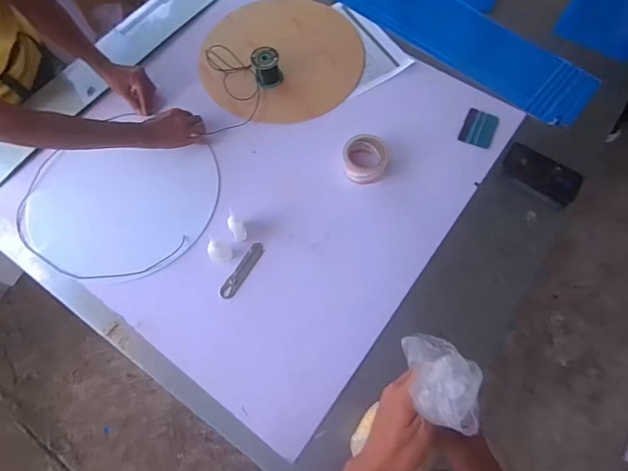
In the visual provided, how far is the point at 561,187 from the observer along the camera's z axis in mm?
892

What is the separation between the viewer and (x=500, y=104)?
989 mm

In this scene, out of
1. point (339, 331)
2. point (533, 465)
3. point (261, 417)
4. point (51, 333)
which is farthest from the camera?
point (51, 333)

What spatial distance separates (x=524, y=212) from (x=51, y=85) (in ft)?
3.97

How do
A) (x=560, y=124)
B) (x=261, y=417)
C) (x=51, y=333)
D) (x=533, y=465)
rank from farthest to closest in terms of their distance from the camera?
(x=51, y=333) → (x=533, y=465) → (x=560, y=124) → (x=261, y=417)

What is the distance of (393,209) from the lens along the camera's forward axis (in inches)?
34.79

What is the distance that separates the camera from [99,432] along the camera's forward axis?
1.47 m

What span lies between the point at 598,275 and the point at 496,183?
0.97m

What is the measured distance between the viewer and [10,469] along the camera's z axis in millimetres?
1441

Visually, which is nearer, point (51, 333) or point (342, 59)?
point (342, 59)

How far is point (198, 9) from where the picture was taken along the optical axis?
3.867ft

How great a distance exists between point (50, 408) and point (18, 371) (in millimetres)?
204

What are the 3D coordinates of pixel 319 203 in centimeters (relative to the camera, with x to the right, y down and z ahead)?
(1.1, -6.9, 89.4)

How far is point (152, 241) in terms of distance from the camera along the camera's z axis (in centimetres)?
89.1

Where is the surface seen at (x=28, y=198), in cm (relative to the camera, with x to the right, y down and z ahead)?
(-63.5, -8.3, 93.8)

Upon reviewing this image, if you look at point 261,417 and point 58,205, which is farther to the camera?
point 58,205

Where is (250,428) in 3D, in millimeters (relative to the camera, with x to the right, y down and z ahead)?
(-114, 343, 749)

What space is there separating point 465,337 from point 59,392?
147.8 cm

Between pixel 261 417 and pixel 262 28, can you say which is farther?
pixel 262 28

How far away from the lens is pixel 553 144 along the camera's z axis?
37.89 inches

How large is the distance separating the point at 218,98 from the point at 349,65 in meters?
0.34

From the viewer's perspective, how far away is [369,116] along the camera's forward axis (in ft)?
3.09

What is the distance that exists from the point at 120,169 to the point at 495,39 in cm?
96.5
